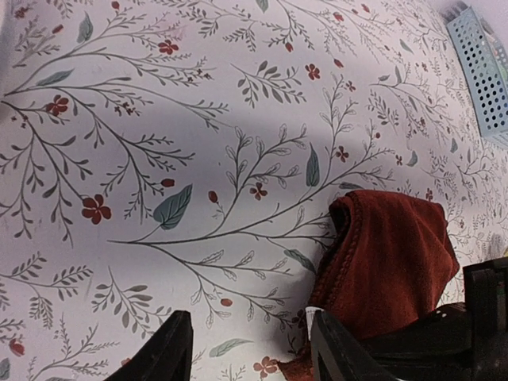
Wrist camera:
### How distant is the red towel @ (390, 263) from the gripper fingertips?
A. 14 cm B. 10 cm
A.

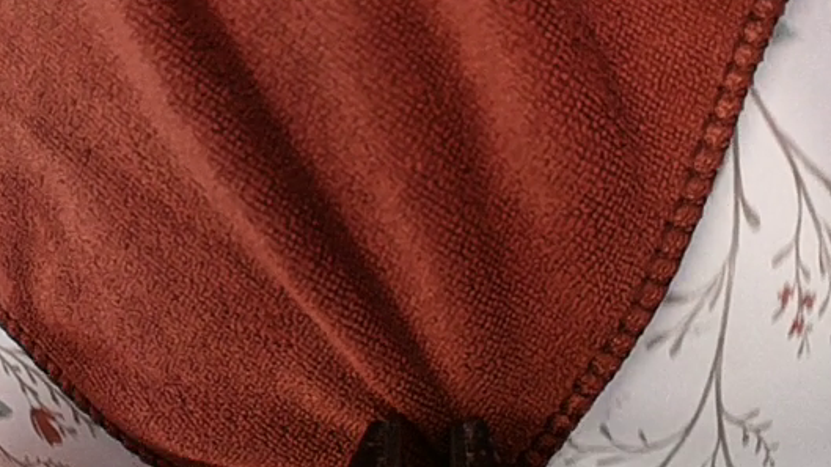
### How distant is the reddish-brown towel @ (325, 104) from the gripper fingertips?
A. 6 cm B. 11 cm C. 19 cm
A.

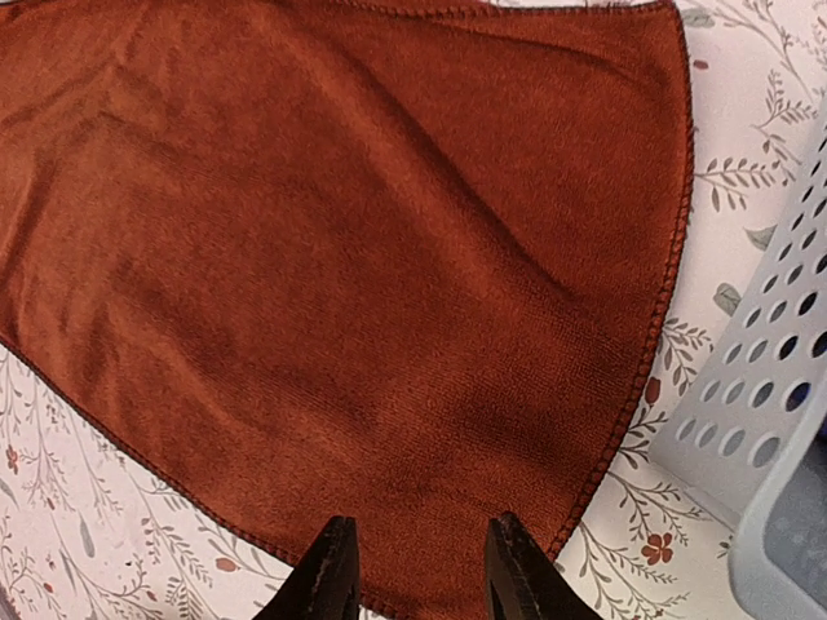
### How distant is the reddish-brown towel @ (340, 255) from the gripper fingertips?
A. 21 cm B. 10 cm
B.

